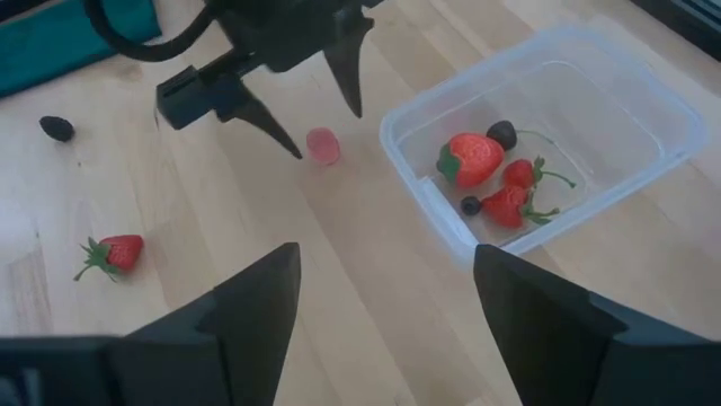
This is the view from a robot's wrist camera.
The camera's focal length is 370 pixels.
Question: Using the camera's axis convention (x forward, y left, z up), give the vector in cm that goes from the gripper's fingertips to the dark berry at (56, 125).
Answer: [26.9, 32.9, 9.9]

